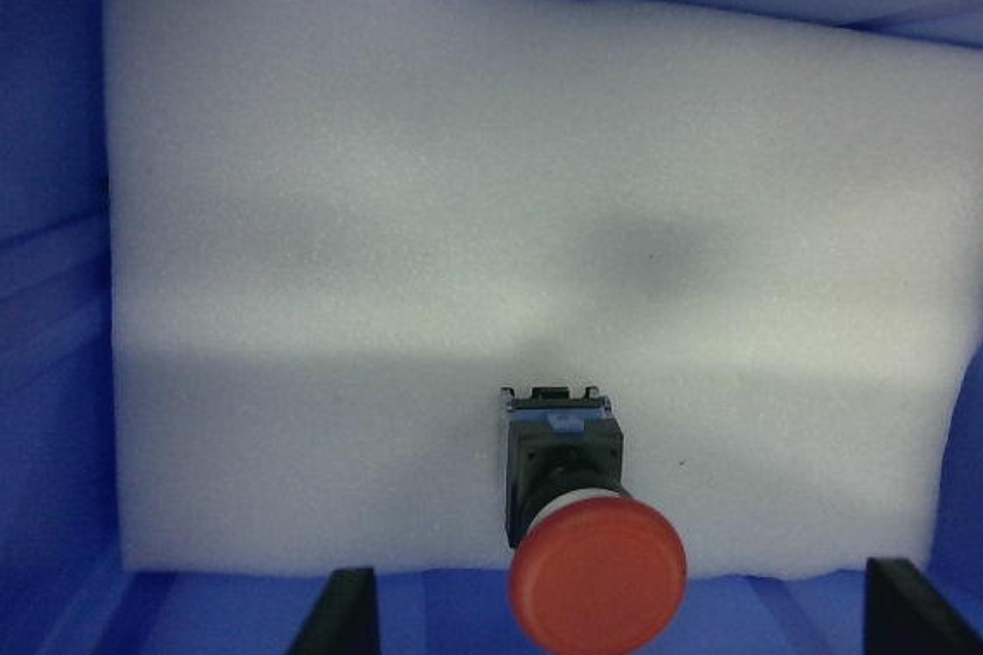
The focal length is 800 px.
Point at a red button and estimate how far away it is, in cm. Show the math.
Position in the image: (600, 569)
Opposite edges: (510, 578), (684, 578)
Size in pixels = 684 - 510 = 174 px
Physical size ≈ 3.7 cm
Depth = focal length · physical size / size in pixels = 800 · 3.7 / 174 = 17.0 cm
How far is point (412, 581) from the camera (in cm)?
24.1
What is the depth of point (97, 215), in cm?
20.5
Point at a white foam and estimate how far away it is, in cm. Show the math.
Position in the image: (408, 192)
Opposite edges: (113, 244), (963, 366)
Size in pixels = √((963 - 113)² + (366 - 244)²) = 859 px
Physical size ≈ 25.5 cm
Depth = focal length · physical size / size in pixels = 800 · 25.5 / 859 = 23.7 cm
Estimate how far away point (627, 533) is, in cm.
16.6
